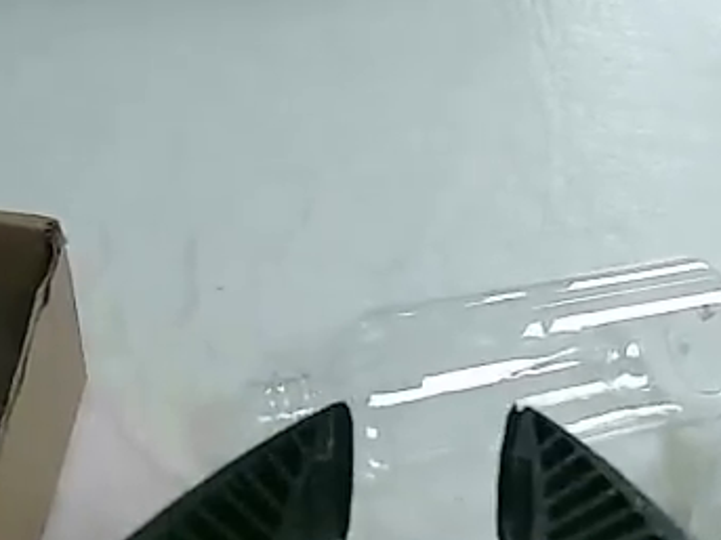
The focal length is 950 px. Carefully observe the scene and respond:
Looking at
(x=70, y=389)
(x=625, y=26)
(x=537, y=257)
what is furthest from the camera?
(x=625, y=26)

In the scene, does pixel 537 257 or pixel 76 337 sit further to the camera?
pixel 537 257

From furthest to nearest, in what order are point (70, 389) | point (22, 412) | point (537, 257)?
1. point (537, 257)
2. point (70, 389)
3. point (22, 412)

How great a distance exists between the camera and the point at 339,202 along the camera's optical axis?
27.7 cm

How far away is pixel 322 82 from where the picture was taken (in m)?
0.31

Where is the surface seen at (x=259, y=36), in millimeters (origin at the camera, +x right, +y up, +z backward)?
(-34, 78, -325)

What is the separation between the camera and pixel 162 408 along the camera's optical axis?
0.23m

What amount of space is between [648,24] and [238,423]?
0.22 meters

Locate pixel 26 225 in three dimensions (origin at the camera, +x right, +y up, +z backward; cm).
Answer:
(-6.5, 0.8, -19.1)

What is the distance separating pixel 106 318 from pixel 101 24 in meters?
0.12

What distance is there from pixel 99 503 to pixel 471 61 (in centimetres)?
19.4

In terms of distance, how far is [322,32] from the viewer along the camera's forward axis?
0.33m

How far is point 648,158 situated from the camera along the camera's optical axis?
30.1 centimetres

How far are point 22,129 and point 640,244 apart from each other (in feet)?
0.60

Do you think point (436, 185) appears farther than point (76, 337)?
Yes

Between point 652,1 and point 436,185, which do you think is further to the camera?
point 652,1

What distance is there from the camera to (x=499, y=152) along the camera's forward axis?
0.30 m

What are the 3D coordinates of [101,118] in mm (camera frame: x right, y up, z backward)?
(-77, 45, -292)

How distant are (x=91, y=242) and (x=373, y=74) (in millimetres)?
112

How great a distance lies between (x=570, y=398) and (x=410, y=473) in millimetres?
48

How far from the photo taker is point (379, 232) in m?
0.27

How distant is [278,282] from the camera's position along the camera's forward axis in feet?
0.84

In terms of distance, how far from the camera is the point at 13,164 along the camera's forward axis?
276mm
